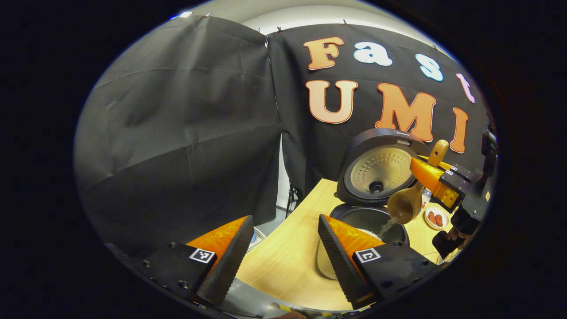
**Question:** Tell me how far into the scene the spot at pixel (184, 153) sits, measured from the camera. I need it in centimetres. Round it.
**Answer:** 46 cm

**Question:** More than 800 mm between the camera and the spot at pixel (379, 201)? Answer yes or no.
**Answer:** no

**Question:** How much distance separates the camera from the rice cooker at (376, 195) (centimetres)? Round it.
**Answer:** 34 cm

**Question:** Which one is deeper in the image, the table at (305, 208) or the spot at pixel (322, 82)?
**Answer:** the spot at pixel (322, 82)

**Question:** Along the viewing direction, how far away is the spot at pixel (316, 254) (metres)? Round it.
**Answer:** 0.36 m

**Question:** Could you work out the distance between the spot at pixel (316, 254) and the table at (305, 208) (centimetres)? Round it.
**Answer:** 27 cm

